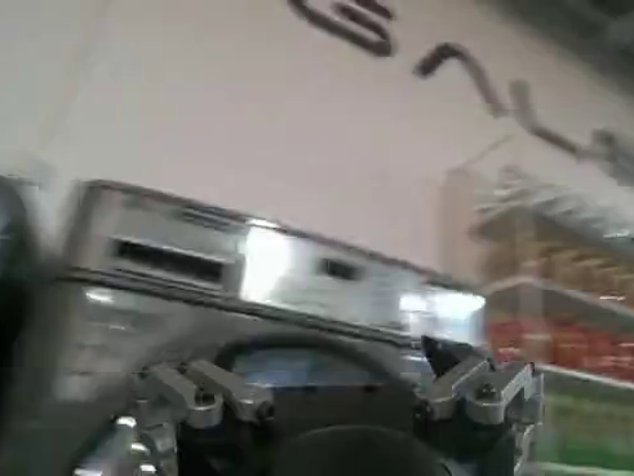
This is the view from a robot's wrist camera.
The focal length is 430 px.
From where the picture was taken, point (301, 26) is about 2.09 meters away.
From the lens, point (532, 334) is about 1.57 meters away.
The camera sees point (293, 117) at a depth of 1.88 meters.
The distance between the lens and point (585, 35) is 3.53 meters.
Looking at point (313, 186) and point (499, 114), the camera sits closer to point (313, 186).
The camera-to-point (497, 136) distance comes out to 2.52 meters.
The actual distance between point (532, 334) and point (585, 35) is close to 3.14 meters.
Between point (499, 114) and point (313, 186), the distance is 1.47 meters.
